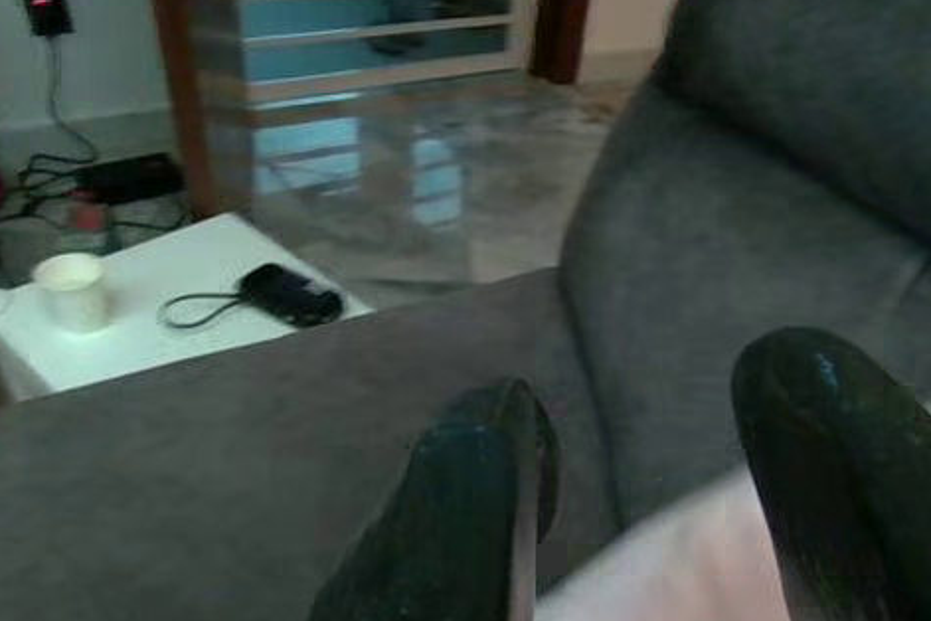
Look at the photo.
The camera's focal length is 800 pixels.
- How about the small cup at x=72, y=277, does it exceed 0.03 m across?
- yes
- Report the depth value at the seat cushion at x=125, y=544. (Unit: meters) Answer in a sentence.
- The distance between the lens and the seat cushion at x=125, y=544 is 0.452 m.
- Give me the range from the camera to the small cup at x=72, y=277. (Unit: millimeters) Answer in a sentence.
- Looking through the camera, the small cup at x=72, y=277 is about 889 mm away.
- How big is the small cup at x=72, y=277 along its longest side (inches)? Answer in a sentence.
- Based on the photo, the length of the small cup at x=72, y=277 is estimated at 3.7 in.
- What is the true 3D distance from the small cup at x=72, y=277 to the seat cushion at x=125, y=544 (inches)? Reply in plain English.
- Straight-line distance, the small cup at x=72, y=277 to the seat cushion at x=125, y=544: 22.3 in.
